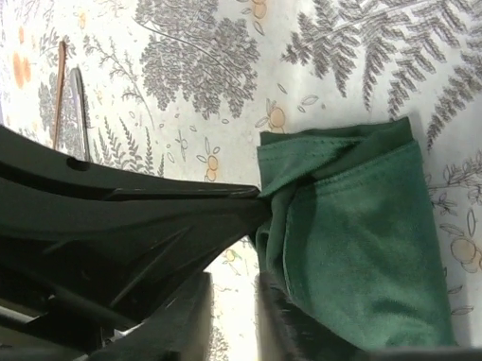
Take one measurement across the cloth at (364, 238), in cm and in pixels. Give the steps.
Actual size ~ 7.8 cm
Edge pixels: (257, 249), (435, 231)
Size in pixels = sqrt((435 - 257)**2 + (249 - 231)**2) = 179 px
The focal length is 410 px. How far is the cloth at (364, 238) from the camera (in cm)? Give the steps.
Distance from the camera = focal length * actual size / size in pixels = 410 * 7.8 / 179 = 17.9 cm
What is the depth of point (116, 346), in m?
0.08
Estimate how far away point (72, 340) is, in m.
0.17
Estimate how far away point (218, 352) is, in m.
0.30
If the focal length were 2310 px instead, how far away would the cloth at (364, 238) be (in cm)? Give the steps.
Distance from the camera = focal length * actual size / size in pixels = 2310 * 7.8 / 179 = 100.7 cm
